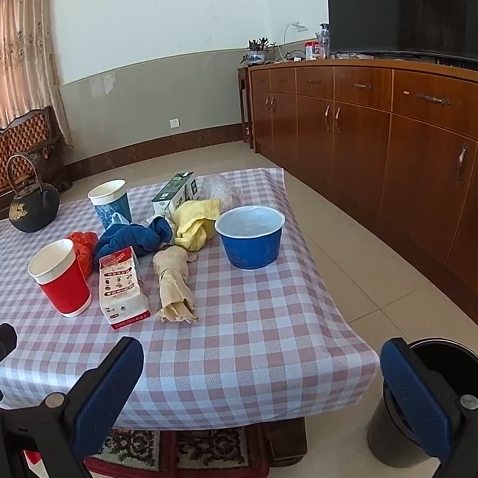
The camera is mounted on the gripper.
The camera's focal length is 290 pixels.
Seen through the front of a slide of this image, which side holds the blue cup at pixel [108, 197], left or right?
=> left
To set a sponge in the opposite half of the image from the blue cup, should the robot put it in the left or right half?
=> right
